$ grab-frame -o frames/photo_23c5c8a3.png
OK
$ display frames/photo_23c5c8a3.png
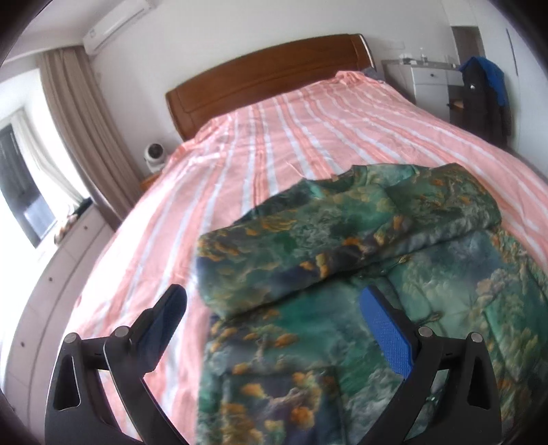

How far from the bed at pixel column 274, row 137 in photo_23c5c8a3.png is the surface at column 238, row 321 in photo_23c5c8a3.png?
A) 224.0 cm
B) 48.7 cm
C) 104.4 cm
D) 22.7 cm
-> C
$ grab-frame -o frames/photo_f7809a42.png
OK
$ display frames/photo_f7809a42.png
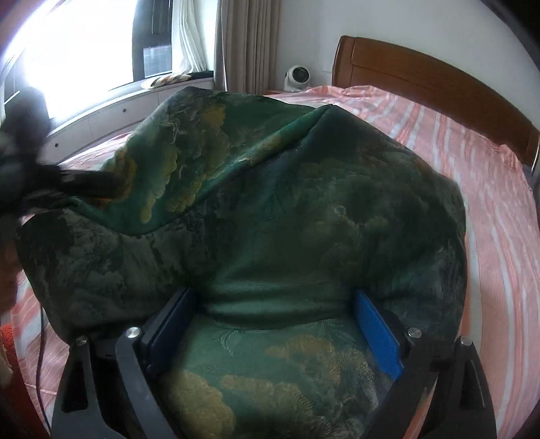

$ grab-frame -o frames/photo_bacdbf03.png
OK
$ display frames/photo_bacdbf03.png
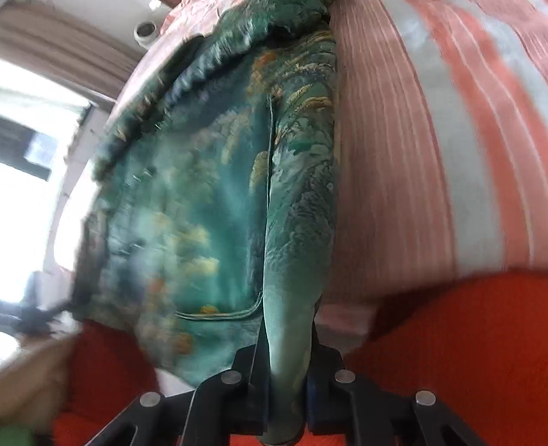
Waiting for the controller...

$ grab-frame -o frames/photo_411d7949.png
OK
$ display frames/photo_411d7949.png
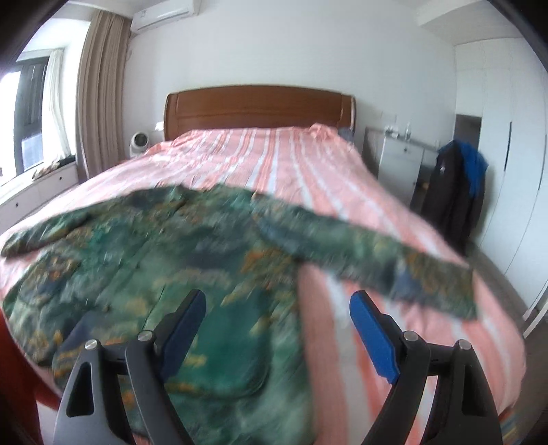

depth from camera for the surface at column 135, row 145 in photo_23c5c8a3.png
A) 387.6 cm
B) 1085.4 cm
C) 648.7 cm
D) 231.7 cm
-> D
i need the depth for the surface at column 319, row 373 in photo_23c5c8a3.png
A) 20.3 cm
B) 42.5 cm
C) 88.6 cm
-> A
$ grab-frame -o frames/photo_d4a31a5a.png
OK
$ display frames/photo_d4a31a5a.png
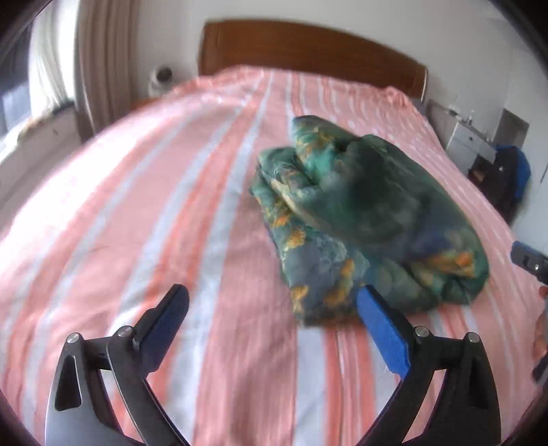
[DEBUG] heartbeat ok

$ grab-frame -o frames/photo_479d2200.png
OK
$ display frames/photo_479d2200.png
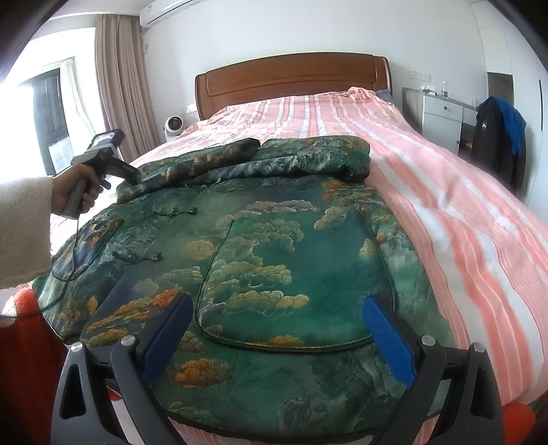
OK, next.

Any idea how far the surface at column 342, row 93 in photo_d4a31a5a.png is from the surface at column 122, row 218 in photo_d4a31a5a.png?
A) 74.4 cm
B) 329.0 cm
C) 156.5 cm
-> C
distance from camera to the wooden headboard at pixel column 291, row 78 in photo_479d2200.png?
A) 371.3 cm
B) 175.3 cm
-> B
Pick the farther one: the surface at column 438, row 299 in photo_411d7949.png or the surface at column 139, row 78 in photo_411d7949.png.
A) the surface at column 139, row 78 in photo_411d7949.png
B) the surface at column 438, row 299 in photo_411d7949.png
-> A
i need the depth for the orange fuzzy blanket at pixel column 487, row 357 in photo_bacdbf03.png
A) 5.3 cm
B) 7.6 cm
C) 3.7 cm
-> B
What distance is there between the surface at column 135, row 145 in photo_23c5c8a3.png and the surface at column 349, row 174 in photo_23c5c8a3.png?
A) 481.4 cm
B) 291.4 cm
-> B
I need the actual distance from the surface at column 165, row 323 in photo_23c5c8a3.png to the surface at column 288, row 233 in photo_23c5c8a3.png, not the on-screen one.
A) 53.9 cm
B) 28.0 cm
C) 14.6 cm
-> B
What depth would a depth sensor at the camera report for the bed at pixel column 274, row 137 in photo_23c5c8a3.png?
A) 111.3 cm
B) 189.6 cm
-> A
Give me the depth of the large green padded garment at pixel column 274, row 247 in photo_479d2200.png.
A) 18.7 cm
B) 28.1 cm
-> A
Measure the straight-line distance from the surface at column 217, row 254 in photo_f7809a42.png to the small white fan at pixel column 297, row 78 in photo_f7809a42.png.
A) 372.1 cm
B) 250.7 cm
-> B
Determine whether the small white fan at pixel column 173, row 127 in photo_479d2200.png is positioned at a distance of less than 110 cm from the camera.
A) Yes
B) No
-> B
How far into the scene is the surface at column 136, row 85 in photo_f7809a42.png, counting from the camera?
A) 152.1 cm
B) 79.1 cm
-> A
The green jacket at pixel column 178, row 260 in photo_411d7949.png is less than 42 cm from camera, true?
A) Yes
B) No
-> A
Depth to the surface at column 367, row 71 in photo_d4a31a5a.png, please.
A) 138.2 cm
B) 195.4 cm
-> A
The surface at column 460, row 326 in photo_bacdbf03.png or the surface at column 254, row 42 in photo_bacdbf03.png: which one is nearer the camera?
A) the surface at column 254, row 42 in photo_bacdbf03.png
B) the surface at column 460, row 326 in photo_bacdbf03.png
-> B
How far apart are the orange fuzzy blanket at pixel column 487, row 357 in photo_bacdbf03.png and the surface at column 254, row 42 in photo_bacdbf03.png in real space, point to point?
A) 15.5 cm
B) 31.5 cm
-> B
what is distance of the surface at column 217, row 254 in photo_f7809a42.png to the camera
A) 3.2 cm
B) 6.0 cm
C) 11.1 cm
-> C
